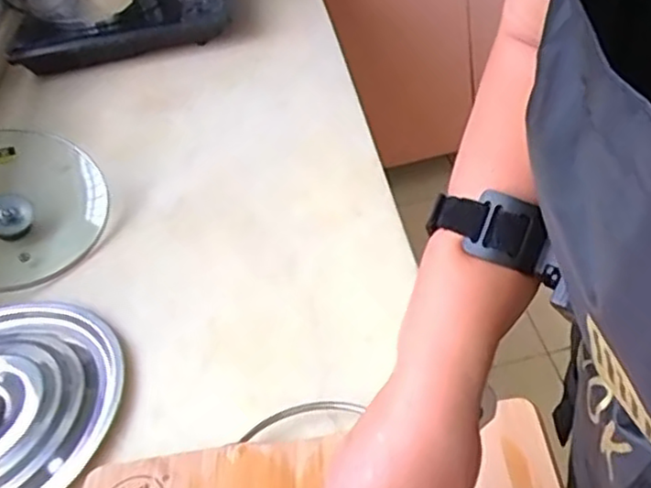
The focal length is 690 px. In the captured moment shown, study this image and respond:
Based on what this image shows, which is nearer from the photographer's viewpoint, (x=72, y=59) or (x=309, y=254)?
(x=309, y=254)

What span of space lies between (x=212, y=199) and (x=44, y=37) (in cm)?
49.1

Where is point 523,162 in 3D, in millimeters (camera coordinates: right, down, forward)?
(103, -43, 348)

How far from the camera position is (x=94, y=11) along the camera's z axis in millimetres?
1127

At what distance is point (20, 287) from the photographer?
2.410 ft

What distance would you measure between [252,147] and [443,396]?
1.944 feet

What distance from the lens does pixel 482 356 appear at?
34.8 centimetres

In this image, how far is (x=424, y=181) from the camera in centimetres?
188.9

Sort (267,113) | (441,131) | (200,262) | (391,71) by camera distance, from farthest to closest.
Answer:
(441,131)
(391,71)
(267,113)
(200,262)

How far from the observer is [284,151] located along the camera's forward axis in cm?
86.4

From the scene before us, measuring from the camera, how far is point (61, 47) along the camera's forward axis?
109.8cm

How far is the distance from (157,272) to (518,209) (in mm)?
490

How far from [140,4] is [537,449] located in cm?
96.0

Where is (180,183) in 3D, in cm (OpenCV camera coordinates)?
(-17.4, -7.5, 84.7)

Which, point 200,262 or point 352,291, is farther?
point 200,262

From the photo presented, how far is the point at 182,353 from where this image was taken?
646 millimetres

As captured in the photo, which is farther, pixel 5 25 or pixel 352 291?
pixel 5 25

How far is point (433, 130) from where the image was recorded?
5.892 feet

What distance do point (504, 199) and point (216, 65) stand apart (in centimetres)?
79.8

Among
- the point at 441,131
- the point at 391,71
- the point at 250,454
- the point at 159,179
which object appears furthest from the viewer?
the point at 441,131

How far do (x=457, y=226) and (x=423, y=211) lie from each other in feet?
5.152

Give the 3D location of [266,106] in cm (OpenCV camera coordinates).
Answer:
(-8.2, -19.5, 97.2)

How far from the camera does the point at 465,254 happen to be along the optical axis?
354 mm
